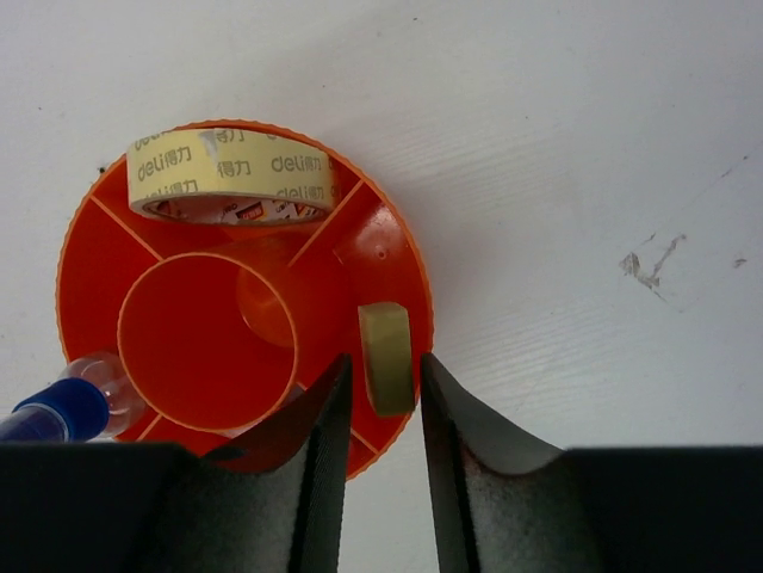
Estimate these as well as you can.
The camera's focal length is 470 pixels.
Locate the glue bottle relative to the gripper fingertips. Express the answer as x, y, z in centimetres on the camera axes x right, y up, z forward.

(-10.3, -1.8, -0.3)

